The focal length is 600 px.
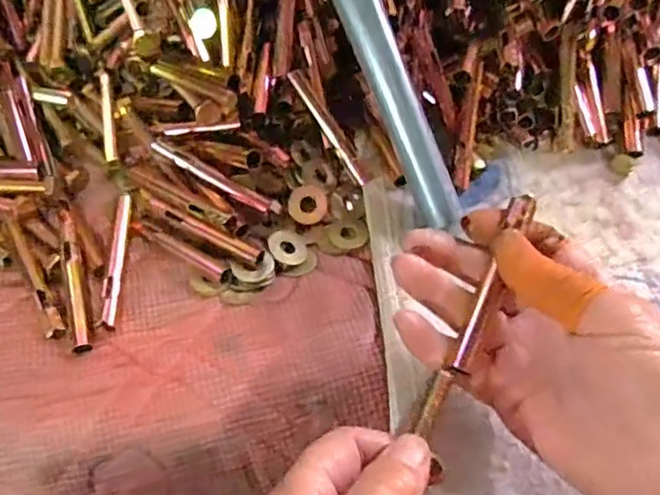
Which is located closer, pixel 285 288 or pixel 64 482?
pixel 64 482

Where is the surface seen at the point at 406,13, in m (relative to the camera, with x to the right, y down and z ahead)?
(0.048, -0.147, 0.382)

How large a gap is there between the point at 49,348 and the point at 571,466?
0.26 m

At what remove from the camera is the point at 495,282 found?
0.26 m

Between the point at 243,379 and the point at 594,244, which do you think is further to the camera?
the point at 594,244

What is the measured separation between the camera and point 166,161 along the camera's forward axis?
37.6 centimetres

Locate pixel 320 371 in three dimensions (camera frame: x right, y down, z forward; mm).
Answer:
(-5, 65, 317)

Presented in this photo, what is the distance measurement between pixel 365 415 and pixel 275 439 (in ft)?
0.16

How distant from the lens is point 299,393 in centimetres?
31.1

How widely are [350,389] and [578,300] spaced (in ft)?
0.41

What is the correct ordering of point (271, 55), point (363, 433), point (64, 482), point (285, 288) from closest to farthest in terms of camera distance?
point (363, 433) → point (64, 482) → point (285, 288) → point (271, 55)

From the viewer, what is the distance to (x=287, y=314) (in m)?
0.34

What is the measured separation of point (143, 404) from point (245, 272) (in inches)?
3.70

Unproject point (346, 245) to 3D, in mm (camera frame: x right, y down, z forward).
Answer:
(10, -1, 371)

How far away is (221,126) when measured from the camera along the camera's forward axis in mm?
387

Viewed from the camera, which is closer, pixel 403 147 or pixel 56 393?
pixel 56 393

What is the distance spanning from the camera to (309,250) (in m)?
0.37

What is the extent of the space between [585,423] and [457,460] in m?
0.08

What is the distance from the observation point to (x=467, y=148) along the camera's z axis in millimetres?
389

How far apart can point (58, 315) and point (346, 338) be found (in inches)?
6.24

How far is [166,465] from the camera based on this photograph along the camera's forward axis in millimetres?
300

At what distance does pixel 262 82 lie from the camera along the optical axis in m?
0.39

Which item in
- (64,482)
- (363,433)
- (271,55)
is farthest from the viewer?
(271,55)
